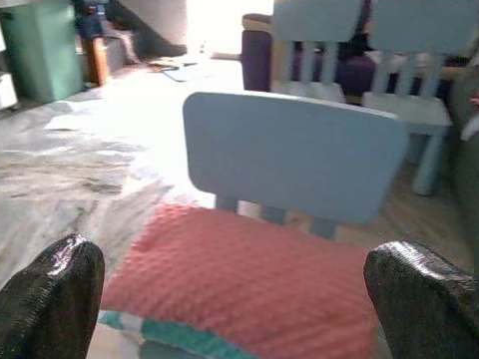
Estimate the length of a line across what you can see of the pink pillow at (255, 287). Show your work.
Real span ≈ 40.2 cm
Endpoints: (139, 239), (371, 336)
Span in the image = sqrt((371 - 139)^2 + (336 - 239)^2) = 251 px
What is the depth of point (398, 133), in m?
0.595
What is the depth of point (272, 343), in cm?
55.3
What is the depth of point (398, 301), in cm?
8.8
